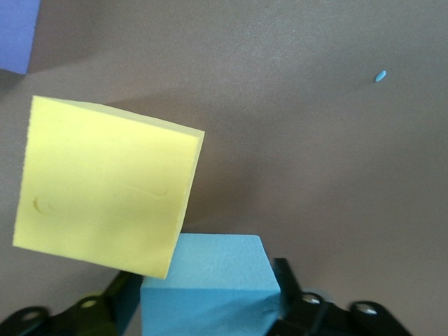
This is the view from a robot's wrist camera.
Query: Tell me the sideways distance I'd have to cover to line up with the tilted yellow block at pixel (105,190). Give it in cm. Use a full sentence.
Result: For the fingers to line up with the tilted yellow block at pixel (105,190), the hand should shift 3.5 centimeters left.
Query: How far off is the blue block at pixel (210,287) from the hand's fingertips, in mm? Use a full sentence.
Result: Right now, the blue block at pixel (210,287) is 47 millimeters from the gripper tips.
